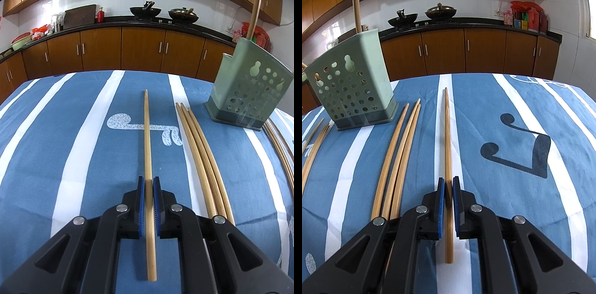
Question: Is pixel <141, 100> more remote from the camera than the green holder at <248, 90>?
Answer: yes

Question: If you stretched a string from pixel <103, 48> straight to the green holder at <248, 90>, how long would it be? Measure in inches. Tell me briefly.
Answer: ~50.0 inches

Question: What distance is pixel <103, 48> from the camera at? Measure in inches. Answer in a sentence.
Answer: It's roughly 38.5 inches from the lens.

